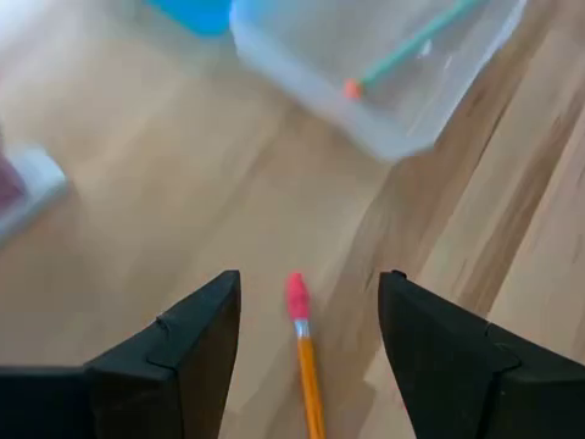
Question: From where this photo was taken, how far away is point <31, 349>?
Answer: Its depth is about 19.5 centimeters.

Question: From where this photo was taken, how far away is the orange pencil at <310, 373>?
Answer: Its depth is about 20.1 centimeters.

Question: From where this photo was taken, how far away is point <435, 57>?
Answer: Its depth is about 26.6 centimeters.

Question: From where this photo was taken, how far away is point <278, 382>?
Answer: Its depth is about 20.5 centimeters.

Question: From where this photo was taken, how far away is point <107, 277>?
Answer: Its depth is about 20.8 centimeters.

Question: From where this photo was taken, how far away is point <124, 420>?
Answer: Its depth is about 4.0 centimeters.

